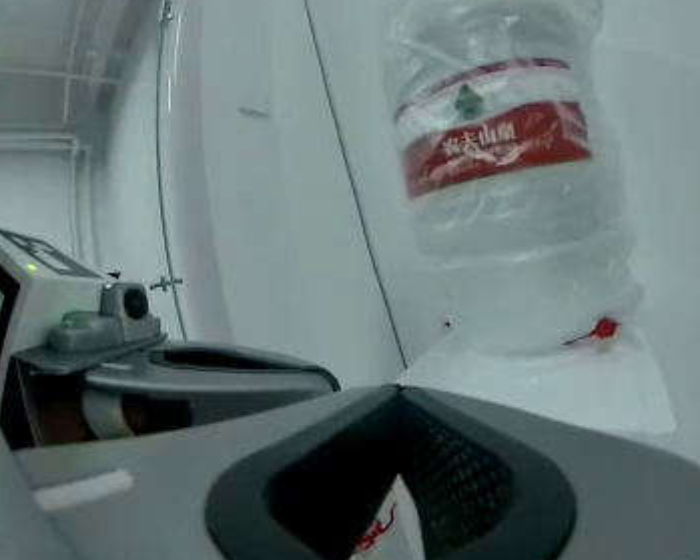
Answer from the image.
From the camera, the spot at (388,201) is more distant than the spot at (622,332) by 12.7 inches.
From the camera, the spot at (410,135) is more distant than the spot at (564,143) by 3.3 inches.
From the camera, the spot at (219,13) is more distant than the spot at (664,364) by 12.6 inches.
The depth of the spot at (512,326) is 10.8 inches.
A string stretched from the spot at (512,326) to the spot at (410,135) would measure 8.6 inches.
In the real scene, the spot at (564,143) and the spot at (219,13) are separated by 36.9 inches, point to point.
